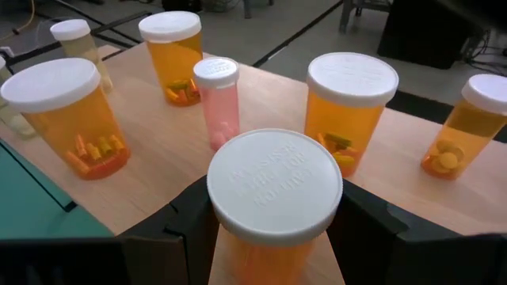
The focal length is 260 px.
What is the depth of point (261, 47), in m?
2.505
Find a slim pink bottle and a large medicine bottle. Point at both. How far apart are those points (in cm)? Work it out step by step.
Slim pink bottle: at (218, 100), depth ≈ 15.0 cm
Large medicine bottle: at (272, 210), depth ≈ 7.8 cm
Gap across the image ≈ 5.2 cm
Depth gap = 15.0 − 7.8 = 7.2 cm
Distance = √(gap across the image² + depth gap²) = √(5.2² + 7.2²) = 8.9 cm
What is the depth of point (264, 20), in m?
3.055
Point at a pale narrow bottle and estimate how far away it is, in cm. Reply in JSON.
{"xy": [78, 47], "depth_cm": 21.0}
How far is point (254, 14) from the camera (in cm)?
321.1
